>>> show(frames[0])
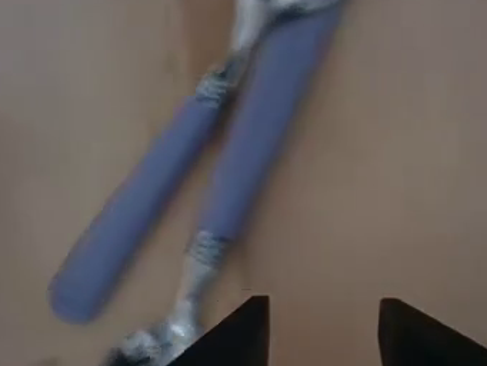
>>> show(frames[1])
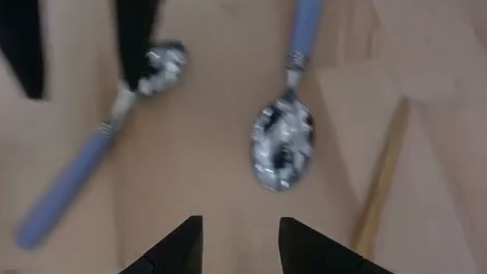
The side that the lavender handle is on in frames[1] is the left.
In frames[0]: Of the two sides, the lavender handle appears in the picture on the left.
